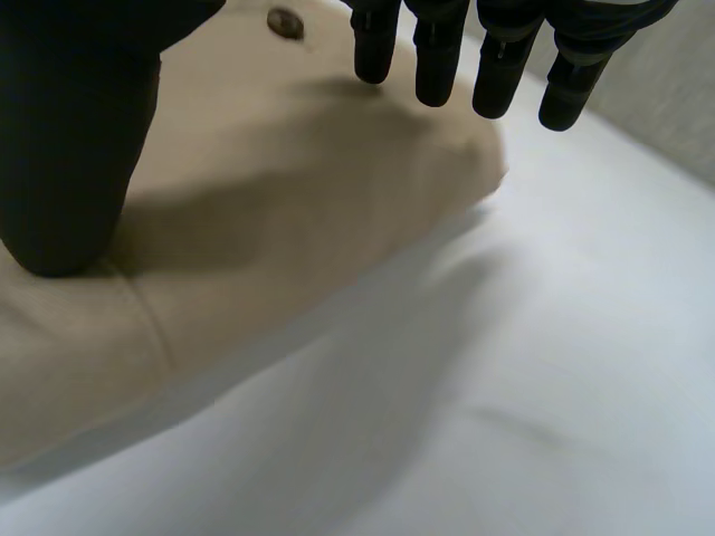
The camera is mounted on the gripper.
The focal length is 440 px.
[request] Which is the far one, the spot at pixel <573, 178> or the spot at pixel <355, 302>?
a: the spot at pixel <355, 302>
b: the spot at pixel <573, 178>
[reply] b
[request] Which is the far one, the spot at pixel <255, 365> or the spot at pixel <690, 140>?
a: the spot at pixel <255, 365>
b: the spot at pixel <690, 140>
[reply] b
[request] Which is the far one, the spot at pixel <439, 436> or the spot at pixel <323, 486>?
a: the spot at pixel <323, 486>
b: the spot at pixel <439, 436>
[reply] b
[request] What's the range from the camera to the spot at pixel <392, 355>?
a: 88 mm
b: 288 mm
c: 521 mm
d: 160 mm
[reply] d
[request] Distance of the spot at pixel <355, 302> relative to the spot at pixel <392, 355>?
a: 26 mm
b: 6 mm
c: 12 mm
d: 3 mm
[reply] a
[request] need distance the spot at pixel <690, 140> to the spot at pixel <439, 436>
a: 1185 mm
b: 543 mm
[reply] b
